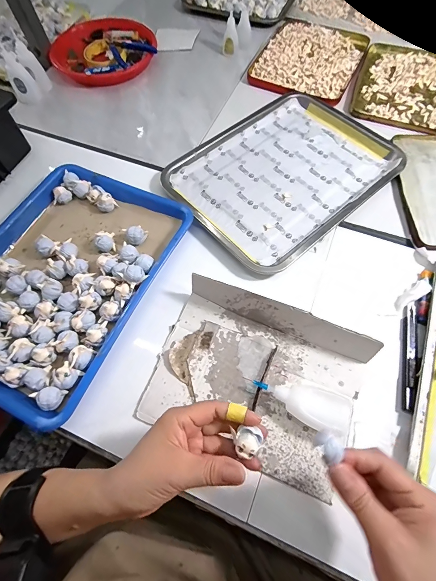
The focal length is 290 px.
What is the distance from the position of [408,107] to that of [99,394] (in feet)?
2.298

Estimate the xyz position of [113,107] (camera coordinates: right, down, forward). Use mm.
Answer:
(-203, -353, 564)

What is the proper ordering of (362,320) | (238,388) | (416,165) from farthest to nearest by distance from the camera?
1. (416,165)
2. (362,320)
3. (238,388)

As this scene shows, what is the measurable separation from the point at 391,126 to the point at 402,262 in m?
0.270

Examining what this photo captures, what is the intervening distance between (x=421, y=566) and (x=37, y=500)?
286mm

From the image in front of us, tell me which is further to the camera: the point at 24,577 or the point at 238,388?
the point at 238,388

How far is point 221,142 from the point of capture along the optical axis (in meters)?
0.497

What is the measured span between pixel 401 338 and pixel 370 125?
0.387m

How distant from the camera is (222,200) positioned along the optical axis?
0.457 meters

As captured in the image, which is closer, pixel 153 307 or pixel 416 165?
pixel 153 307

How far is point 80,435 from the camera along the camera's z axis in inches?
12.70

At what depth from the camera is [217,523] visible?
0.368 m

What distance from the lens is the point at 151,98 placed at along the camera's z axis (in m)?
0.570

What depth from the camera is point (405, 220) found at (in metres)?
0.438

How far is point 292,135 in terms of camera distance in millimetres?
517

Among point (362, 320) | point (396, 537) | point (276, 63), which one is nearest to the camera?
point (396, 537)

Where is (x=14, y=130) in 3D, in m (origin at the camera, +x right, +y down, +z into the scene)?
(-0.340, -0.267, 0.486)

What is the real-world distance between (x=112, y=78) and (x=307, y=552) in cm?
80.4

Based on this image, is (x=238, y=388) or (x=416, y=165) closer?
(x=238, y=388)

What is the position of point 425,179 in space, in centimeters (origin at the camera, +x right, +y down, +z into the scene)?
(33.2, -17.8, 46.6)

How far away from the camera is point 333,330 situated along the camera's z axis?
33.3 centimetres

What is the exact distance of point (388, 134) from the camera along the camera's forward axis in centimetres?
50.2

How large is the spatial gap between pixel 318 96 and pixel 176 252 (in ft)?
1.429
